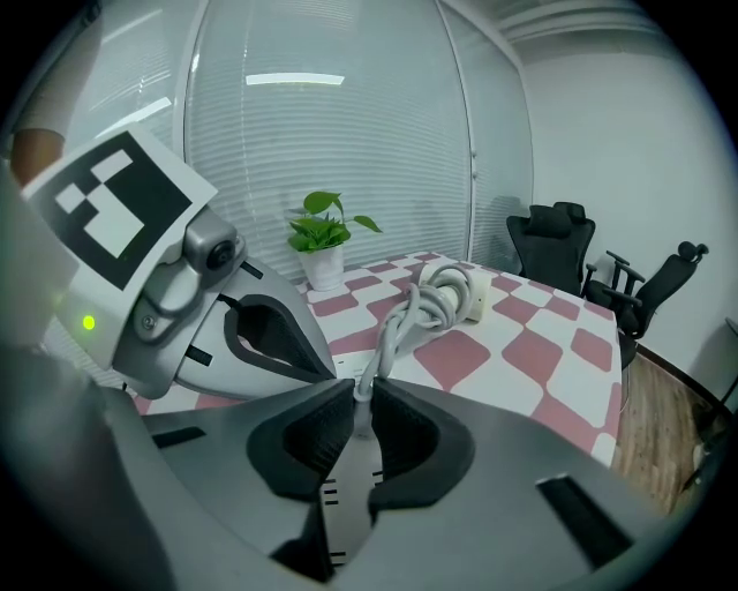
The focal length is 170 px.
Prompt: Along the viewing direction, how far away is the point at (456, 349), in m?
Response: About 0.196 m

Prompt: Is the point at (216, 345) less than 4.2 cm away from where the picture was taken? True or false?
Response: False

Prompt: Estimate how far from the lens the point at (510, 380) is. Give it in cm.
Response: About 14.2 cm

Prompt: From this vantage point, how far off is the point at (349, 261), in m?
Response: About 0.576 m

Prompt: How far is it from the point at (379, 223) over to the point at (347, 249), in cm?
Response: About 14.8 cm

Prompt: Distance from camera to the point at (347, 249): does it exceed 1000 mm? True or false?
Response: False

